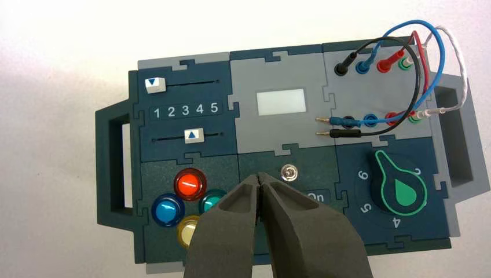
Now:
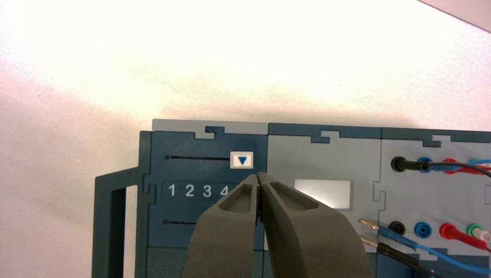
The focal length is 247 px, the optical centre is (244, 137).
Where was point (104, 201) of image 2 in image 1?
[103, 129]
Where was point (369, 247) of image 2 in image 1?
[325, 137]
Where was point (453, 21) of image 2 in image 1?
out of view
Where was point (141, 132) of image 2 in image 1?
[129, 72]
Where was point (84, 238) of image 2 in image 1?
[91, 192]
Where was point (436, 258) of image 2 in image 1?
[386, 142]
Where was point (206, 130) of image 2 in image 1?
[181, 63]
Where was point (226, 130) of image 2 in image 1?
[196, 61]
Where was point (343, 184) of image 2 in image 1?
[297, 92]
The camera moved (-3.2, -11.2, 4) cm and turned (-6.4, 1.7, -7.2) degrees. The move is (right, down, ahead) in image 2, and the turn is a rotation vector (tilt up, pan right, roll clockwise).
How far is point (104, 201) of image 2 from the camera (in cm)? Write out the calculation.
Match in image 1: (103, 129)
Lens distortion: small
Without the rotation = (103, 129) rotated by (6.4, -1.7, 7.2) degrees = (95, 82)
Shift in y = 82 − 201 = -119 px
Pixels from centre = 82 − 137 = -55 px
Depth = (focal length × move down − pixels from centre × move ahead) / shift = (247 × (-11.2) − (-55) × 4) / (-119) = (-2766.4 − (-220)) / (-119) = -2546.4 / (-119) = 21.4 cm
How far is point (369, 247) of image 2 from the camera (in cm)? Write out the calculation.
Match in image 1: (325, 137)
Lens distortion: small
Without the rotation = (325, 137) rotated by (6.4, -1.7, 7.2) degrees = (318, 119)
Shift in y = 119 − 247 = -128 px
Pixels from centre = 119 − 137 = -18 px
Depth = (focal length × move down − pixels from centre × move ahead) / shift = (247 × (-11.2) − (-18) × 4) / (-128) = (-2766.4 − (-72)) / (-128) = -2694.4 / (-128) = 21.1 cm
